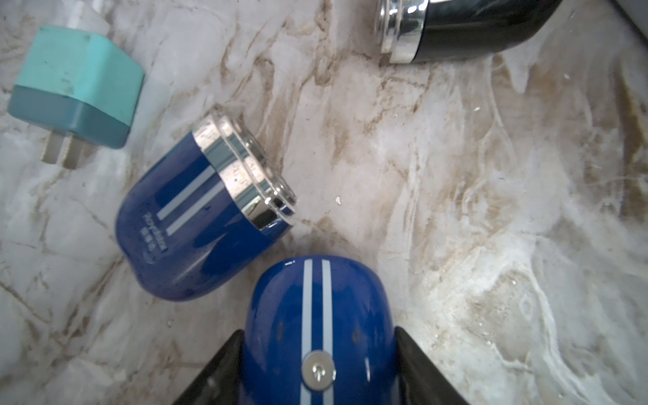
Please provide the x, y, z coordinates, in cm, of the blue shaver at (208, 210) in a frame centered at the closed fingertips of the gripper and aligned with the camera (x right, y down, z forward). -4.1, -5.1, -1.3
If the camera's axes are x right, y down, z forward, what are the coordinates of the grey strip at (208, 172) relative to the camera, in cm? -4.1, -1.3, 8.4
